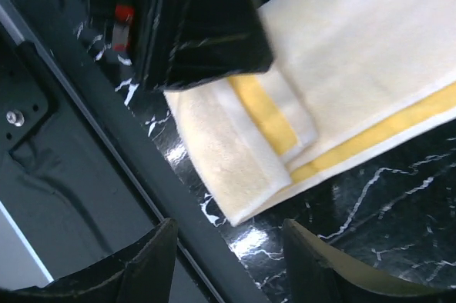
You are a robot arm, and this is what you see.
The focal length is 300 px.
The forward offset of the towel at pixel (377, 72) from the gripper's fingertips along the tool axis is 4.4 inches.
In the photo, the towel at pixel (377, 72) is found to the right of the gripper.
